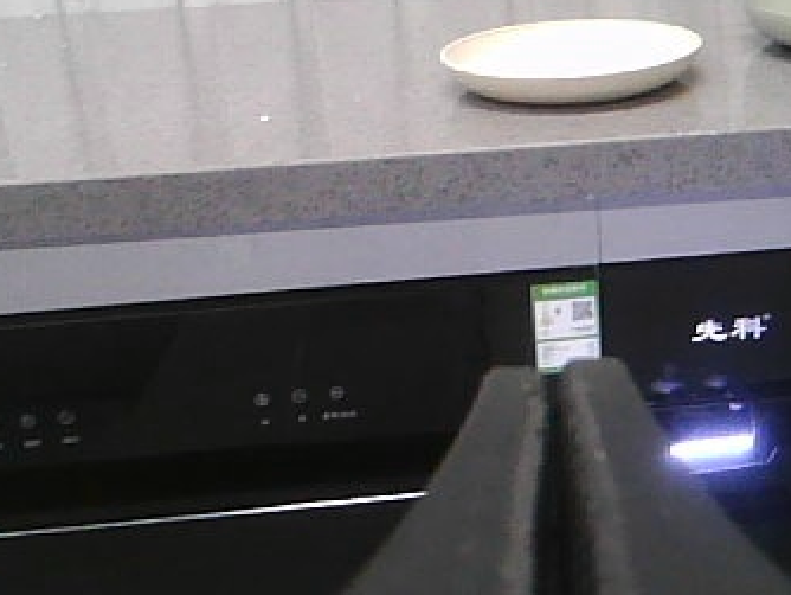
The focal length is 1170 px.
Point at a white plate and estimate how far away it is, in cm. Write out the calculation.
Location: (531, 77)
Opposite edges: (441, 61), (690, 61)
Apparent span = 690 - 441 = 249 px
True span ≈ 19.0 cm
Depth = focal length * true span / apparent span = 1170 * 19.0 / 249 = 89.3 cm
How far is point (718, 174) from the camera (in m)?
0.749
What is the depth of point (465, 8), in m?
1.217
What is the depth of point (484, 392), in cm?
10.8
